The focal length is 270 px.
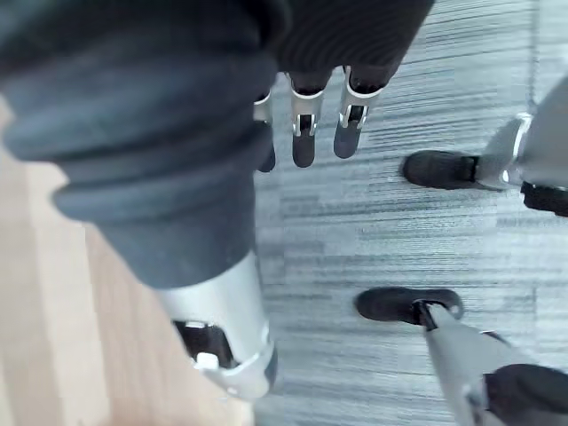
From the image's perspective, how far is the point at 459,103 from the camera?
489mm

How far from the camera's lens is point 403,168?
0.52m

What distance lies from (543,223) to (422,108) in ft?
0.97

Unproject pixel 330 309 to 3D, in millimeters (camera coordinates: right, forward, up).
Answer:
(118, 581, -186)

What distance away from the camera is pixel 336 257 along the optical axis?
1.870 feet

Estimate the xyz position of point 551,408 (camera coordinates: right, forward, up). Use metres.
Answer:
(0.210, 0.194, -0.141)

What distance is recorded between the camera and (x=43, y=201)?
1.732 feet

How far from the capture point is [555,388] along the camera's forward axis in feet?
0.66

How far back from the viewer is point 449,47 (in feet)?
1.59

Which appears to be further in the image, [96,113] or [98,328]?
[98,328]

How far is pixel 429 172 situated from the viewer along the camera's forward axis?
0.48 m

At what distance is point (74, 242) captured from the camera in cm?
59.7

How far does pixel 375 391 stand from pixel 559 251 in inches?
17.13

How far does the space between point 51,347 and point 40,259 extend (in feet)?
0.62

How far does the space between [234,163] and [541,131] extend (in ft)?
1.06

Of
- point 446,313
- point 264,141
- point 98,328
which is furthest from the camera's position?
point 98,328

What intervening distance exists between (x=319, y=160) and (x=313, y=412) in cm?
56.2

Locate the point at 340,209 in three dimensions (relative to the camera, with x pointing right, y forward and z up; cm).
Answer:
(13.4, 56.1, 3.1)

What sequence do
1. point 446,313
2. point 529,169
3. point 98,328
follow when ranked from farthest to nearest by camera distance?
point 98,328, point 446,313, point 529,169

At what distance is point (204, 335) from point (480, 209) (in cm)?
57.8

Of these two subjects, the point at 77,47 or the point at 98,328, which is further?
the point at 98,328

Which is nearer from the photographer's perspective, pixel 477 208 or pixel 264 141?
pixel 264 141

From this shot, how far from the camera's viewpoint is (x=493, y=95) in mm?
473
